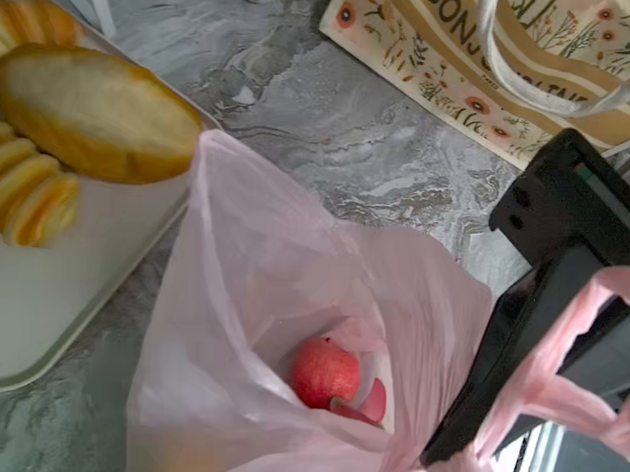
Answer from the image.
Find the depth of the bread tray at column 14, row 283.
I'd estimate 39.8 centimetres.
Which is nearer to us in this shot, the brown lettered floral bag at column 484, row 40 or point column 531, row 139?
I'd say the brown lettered floral bag at column 484, row 40.
Check whether the distance from the camera to point column 460, row 141 is below 110 centimetres. Return a boolean.
True
What distance separates point column 483, row 329 from the camera?
The depth is 15.2 centimetres.
How much further from the lens than point column 597, row 318 is point column 617, row 26?
About 20.0 centimetres.
